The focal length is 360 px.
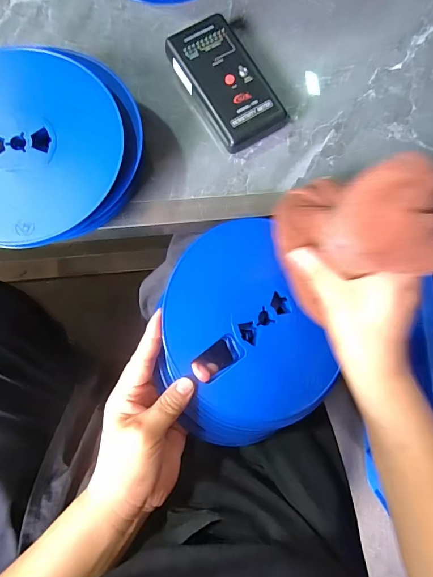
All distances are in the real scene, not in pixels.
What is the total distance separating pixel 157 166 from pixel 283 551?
352mm

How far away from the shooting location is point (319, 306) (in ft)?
0.960

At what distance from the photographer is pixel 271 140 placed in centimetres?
38.4

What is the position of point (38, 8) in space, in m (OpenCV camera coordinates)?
(-0.191, -0.300, 0.389)

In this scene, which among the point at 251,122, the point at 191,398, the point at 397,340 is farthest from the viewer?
the point at 251,122

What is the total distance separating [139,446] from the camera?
26.8 centimetres

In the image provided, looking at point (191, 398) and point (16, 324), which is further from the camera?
point (16, 324)

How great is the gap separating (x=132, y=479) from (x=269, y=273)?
0.633 ft

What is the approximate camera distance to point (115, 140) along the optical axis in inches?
12.14

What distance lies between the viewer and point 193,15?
0.398 m

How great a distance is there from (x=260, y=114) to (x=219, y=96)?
44mm

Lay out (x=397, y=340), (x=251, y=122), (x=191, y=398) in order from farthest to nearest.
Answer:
(x=251, y=122), (x=191, y=398), (x=397, y=340)

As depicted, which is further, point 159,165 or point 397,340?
point 159,165

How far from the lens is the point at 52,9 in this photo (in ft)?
1.282

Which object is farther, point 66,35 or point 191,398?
point 66,35

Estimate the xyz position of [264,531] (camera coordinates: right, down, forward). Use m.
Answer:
(0.039, 0.196, 0.293)

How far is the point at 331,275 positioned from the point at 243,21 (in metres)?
0.315

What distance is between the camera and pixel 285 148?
1.259 ft

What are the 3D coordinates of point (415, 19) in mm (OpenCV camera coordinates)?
(228, -308, 417)

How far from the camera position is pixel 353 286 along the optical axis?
0.274 m

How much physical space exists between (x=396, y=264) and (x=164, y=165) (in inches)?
9.76

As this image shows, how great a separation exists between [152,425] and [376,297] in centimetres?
19.2

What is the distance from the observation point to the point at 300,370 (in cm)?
33.2
